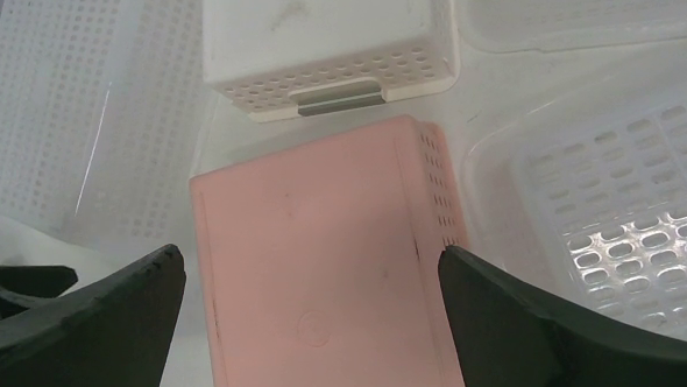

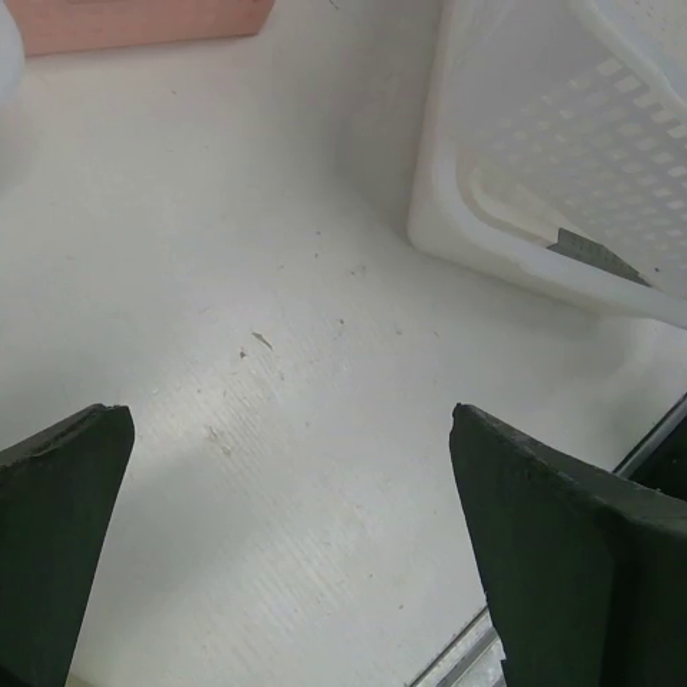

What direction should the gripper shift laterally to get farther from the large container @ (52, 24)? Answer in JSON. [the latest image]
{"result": "right"}
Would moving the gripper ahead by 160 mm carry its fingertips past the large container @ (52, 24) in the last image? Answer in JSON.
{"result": false}
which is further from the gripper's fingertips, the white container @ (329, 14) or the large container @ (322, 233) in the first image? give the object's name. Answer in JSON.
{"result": "white container"}
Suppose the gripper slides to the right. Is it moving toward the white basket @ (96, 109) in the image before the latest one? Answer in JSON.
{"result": false}
